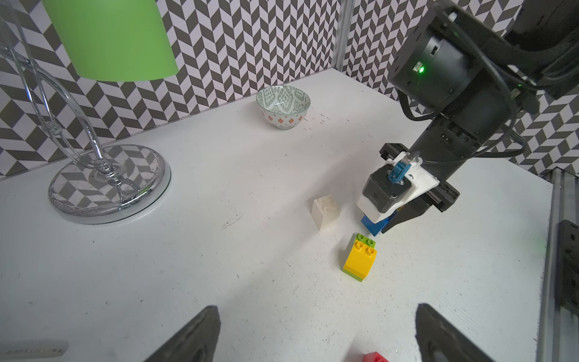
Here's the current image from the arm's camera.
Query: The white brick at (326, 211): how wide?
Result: 4.3cm
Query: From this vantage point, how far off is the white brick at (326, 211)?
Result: 29.7cm
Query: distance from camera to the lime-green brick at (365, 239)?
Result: 27.9cm
